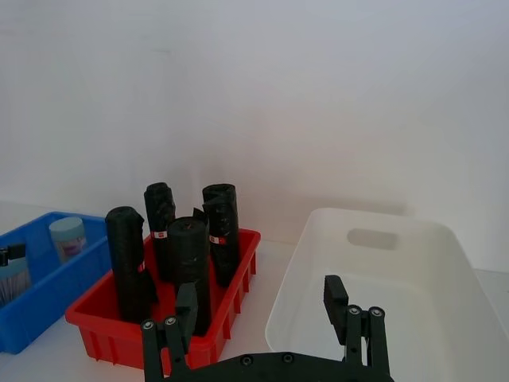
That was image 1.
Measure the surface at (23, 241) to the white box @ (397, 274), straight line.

24.7 inches

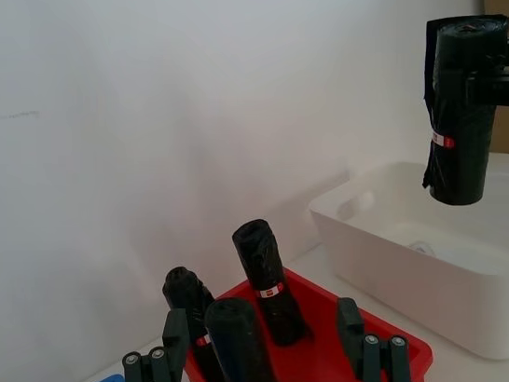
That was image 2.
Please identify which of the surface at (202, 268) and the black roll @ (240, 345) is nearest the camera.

the black roll @ (240, 345)

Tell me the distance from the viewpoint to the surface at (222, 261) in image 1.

18.4 inches

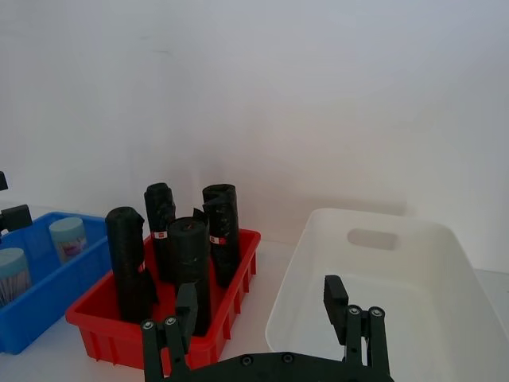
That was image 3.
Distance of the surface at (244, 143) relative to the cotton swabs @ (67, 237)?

13.2 inches

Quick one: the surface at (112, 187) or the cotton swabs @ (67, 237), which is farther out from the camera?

the surface at (112, 187)

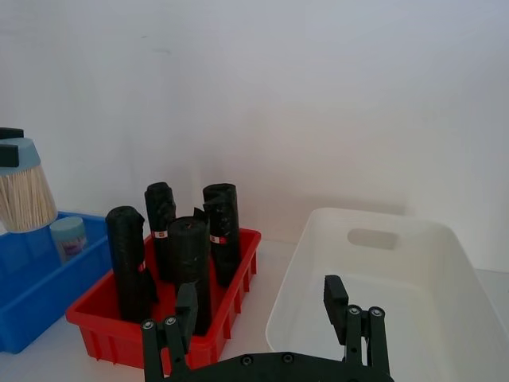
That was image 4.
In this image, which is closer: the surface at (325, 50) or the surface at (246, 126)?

the surface at (325, 50)

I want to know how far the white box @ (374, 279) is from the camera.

19.6 inches

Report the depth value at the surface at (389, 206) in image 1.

21.2 inches

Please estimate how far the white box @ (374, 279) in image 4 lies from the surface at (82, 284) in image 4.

17.8 inches

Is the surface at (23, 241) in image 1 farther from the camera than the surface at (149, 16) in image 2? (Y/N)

Y

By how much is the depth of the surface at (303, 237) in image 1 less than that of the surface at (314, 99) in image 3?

3.2 inches

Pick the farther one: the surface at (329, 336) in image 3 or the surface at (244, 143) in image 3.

the surface at (244, 143) in image 3

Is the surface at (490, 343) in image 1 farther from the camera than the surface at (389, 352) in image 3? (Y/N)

N

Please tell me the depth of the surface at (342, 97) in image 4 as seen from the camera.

19.5 inches

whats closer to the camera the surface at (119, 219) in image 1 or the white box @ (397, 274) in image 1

the surface at (119, 219) in image 1

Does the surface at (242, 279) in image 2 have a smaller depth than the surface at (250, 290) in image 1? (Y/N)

N

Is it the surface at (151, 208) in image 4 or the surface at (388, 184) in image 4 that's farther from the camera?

the surface at (388, 184) in image 4

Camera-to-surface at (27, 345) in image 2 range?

17.8 inches

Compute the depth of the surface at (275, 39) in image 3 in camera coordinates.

19.4 inches

